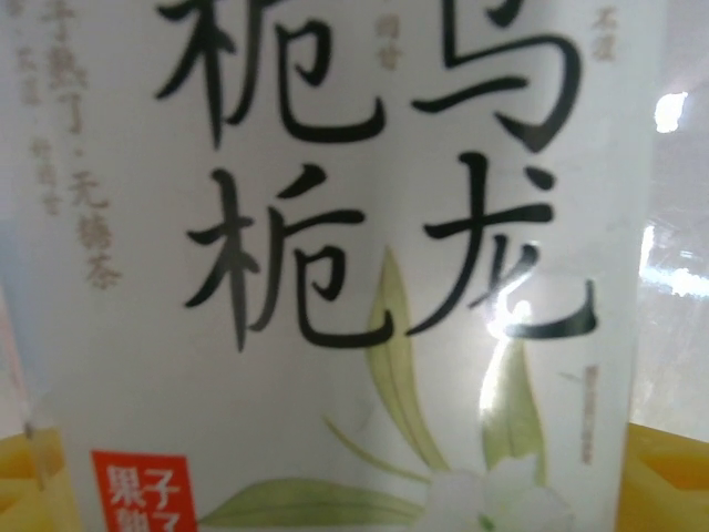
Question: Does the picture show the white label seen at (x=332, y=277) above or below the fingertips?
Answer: Above

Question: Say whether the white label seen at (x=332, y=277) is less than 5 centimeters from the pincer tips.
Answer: No

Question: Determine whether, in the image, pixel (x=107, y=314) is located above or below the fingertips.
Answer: Above

